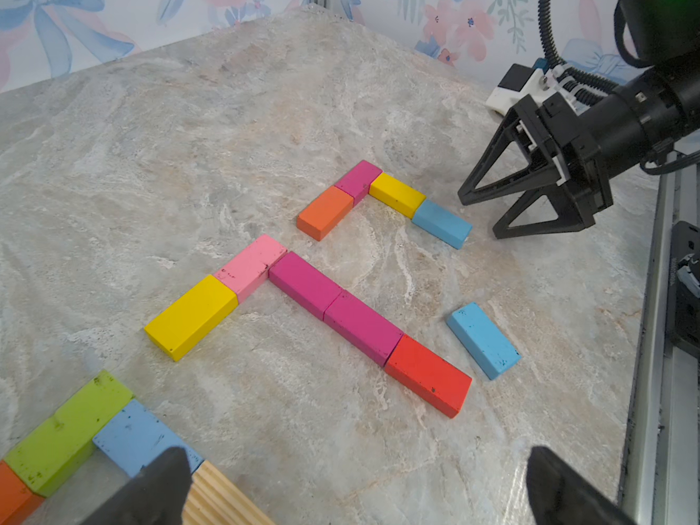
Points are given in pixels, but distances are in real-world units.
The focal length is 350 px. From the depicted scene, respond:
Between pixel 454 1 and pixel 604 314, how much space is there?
56.4 centimetres

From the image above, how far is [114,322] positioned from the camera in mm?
273

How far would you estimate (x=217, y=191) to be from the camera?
0.37 meters

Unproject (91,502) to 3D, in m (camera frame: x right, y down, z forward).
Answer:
(-0.148, 0.128, 0.208)

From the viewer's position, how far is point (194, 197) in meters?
0.36

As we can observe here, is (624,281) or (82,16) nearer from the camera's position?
(624,281)

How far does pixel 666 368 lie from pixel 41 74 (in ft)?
2.49

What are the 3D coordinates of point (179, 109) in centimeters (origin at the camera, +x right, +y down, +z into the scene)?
(-21.2, -17.9, 44.6)

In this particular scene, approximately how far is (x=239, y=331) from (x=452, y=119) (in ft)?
1.38

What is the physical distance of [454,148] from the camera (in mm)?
476

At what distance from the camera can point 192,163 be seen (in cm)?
39.0

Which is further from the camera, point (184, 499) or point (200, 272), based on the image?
point (200, 272)

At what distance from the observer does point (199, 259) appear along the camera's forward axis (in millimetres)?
316

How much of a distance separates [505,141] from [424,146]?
0.618 feet

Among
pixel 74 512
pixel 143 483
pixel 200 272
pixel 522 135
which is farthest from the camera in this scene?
pixel 200 272

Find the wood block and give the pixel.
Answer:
(233, 517)

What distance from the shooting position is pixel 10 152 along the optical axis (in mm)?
364

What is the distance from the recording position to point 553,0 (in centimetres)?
54.2
